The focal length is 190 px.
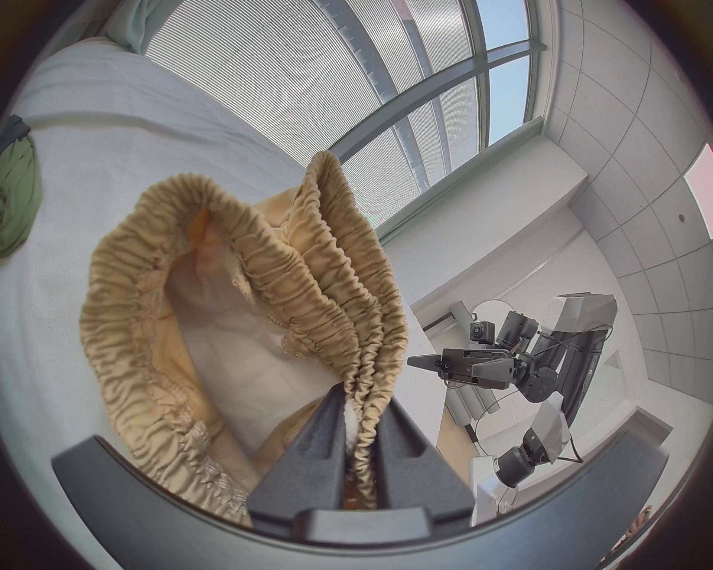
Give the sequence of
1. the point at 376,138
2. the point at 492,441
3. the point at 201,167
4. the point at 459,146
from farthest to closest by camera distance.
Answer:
the point at 492,441
the point at 459,146
the point at 376,138
the point at 201,167

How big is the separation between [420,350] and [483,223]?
1629 mm

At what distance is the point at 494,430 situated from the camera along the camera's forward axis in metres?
1.808

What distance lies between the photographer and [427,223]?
191.0 cm

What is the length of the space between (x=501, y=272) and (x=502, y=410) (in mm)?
1800

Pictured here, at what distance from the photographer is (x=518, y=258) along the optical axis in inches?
80.07

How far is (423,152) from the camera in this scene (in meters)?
1.424

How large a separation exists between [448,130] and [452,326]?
2.238 m

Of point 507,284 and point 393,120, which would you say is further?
point 507,284

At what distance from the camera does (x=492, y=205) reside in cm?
162.4

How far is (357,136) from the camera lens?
43.26 inches

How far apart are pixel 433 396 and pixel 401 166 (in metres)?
1.664

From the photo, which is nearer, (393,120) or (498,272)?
(393,120)

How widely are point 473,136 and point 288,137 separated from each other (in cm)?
180.4

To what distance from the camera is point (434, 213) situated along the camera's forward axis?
1.879 metres

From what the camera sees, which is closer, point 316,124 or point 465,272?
point 316,124

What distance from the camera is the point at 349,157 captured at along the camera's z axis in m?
1.178

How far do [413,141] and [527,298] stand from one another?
2301 mm

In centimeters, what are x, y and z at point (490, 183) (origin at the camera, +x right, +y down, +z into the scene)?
(140.6, -107.3, 162.9)

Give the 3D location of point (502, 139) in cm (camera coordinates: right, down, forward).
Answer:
(155.9, -155.4, 141.5)

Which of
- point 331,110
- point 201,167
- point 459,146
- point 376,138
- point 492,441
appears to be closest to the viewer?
point 201,167

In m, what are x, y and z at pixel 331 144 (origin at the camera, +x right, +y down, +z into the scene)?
(-0.177, -0.988, 1.157)

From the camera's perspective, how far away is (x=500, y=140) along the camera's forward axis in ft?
4.689
